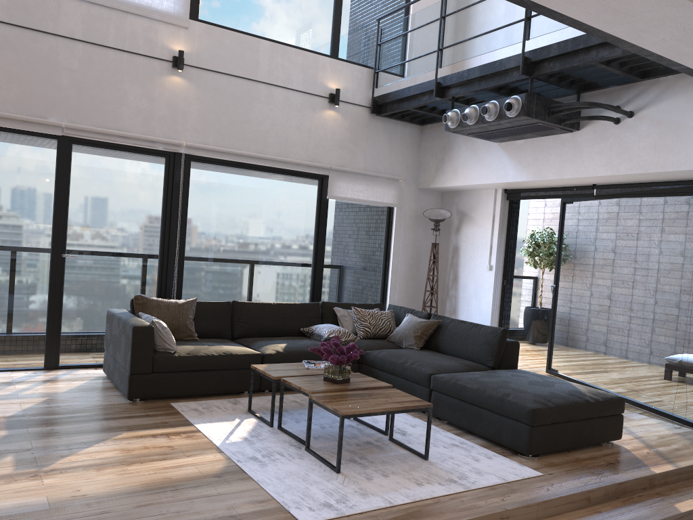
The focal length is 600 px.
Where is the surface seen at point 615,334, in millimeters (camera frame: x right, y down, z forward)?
(2697, 657, 6016)

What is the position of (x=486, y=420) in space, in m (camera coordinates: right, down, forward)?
(0.97, 1.05, 4.15)

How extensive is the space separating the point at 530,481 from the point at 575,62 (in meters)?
3.11

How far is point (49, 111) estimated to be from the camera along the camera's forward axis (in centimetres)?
509

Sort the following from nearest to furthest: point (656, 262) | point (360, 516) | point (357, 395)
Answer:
point (360, 516) → point (357, 395) → point (656, 262)

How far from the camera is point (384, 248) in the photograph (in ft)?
23.5

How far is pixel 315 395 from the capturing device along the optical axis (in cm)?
367

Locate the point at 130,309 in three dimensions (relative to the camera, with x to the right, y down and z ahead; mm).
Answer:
(-1853, 341, 5143)

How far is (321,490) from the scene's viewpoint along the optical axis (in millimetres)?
3105

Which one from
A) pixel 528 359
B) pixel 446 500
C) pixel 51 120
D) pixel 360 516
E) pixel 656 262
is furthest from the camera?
pixel 528 359

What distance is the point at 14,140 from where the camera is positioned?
5.02 meters

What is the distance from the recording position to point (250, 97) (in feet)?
19.8

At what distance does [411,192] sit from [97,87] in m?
3.62

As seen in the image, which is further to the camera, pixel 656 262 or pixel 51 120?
pixel 656 262

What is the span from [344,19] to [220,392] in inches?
168

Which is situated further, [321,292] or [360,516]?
[321,292]

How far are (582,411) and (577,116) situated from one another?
8.76 feet

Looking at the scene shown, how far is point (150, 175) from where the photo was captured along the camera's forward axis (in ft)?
18.5

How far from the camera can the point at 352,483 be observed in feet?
10.6

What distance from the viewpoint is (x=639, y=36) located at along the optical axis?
2.45 meters

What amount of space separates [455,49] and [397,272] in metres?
2.63

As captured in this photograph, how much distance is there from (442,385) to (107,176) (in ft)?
11.4

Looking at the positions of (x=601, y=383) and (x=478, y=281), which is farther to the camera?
(x=478, y=281)
